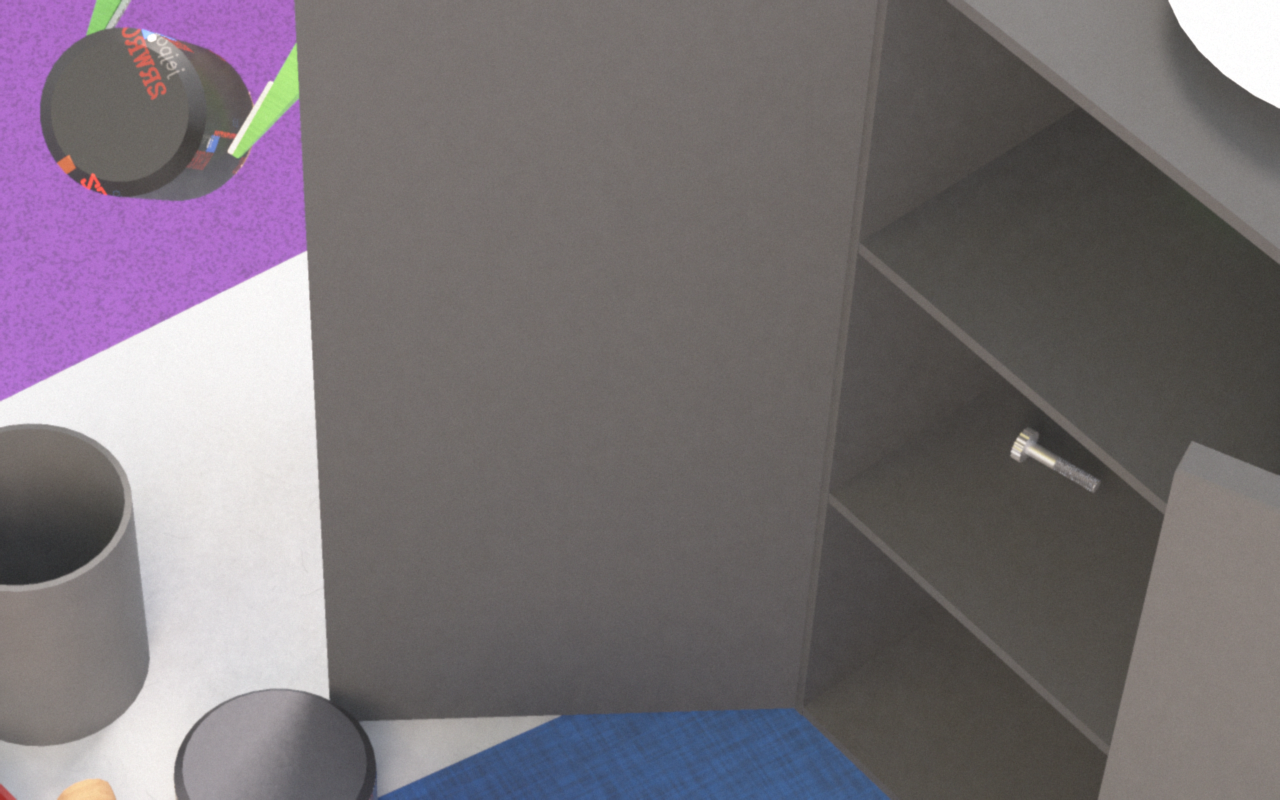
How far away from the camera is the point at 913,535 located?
1455 mm

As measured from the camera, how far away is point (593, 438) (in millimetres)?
1435

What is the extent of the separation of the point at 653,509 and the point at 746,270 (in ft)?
0.48

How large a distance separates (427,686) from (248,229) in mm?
1415

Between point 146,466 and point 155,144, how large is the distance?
256 mm

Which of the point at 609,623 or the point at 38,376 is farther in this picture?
the point at 38,376

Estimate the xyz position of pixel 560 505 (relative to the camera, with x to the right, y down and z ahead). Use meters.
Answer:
(-0.032, 0.043, 1.466)

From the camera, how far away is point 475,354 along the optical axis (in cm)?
139.2

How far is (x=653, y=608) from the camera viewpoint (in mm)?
1523

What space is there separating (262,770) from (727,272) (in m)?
0.32

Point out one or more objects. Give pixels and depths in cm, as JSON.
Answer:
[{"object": "bolt", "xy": [1050, 459], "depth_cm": 147.1}]

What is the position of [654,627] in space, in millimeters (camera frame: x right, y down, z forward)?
(6, 96, 1533)

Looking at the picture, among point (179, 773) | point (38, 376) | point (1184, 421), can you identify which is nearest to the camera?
point (1184, 421)

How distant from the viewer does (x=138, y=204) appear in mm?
2940

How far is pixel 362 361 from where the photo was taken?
1.39 metres

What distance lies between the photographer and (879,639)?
1591 millimetres

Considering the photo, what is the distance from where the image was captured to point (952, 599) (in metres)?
1.44

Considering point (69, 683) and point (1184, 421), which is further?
point (69, 683)
